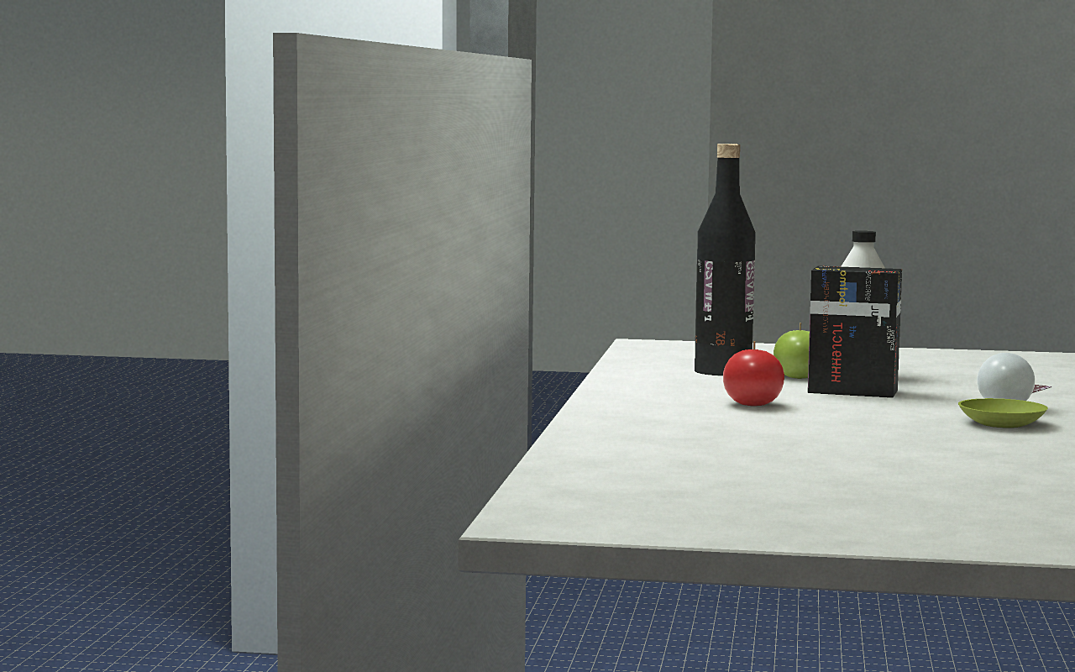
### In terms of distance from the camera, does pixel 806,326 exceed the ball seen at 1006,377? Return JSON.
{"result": true}

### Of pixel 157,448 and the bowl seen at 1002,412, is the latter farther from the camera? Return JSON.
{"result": false}

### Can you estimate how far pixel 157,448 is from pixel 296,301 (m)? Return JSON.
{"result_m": 3.92}

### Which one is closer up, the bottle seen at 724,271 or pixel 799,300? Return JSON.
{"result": "bottle seen at 724,271"}

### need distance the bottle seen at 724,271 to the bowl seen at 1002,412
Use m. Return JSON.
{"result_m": 0.44}

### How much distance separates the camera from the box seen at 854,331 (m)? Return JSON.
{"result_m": 2.27}

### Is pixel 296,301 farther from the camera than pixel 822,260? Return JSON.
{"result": false}

